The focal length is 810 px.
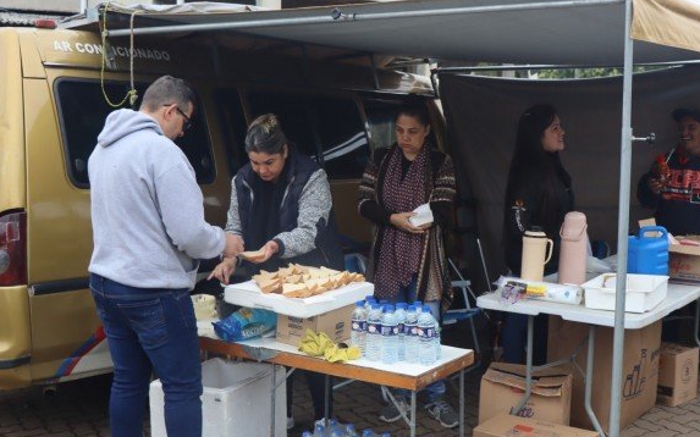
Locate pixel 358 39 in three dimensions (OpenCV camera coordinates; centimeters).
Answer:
(5, -105, 478)

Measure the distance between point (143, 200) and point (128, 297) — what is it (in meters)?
0.40

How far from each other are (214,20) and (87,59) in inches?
29.5

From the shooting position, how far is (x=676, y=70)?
20.4 ft

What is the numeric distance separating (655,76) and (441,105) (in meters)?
1.80

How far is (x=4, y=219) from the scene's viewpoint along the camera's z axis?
381 centimetres

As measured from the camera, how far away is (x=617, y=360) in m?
3.15

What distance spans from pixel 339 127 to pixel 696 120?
2.47 metres

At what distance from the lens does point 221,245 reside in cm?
341

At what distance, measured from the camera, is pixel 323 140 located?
5664 mm

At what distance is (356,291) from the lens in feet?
12.0

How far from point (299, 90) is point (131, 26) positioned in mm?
1602

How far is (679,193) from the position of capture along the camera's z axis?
553 centimetres

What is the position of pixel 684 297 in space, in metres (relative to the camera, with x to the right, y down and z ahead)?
(1.79, 0.42, 4.27)

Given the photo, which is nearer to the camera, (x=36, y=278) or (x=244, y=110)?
(x=36, y=278)

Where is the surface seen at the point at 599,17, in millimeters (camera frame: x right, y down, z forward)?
(1084, -874, 3496)

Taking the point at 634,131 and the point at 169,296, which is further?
the point at 634,131

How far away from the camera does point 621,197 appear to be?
3017mm

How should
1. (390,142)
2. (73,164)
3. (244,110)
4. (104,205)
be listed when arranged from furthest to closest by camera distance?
(390,142), (244,110), (73,164), (104,205)

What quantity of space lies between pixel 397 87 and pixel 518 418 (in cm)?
334

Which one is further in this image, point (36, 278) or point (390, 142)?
point (390, 142)

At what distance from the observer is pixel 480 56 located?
18.5 ft

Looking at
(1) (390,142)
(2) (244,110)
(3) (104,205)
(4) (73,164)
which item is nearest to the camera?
(3) (104,205)
